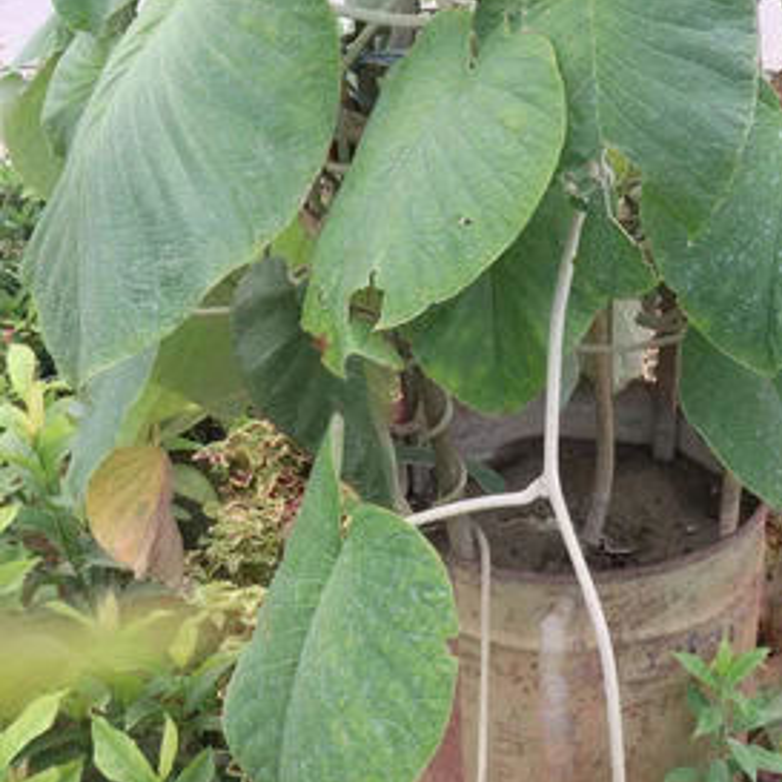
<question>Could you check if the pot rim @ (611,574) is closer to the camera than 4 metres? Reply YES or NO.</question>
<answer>YES</answer>
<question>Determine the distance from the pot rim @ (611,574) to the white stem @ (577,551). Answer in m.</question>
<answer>Just about 0.52 metres.</answer>
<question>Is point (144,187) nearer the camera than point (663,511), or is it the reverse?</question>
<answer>Should be point (144,187).</answer>
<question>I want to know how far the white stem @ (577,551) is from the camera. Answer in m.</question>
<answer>It's about 2.20 metres away.</answer>
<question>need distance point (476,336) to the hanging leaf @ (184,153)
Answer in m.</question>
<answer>About 0.35 metres.</answer>
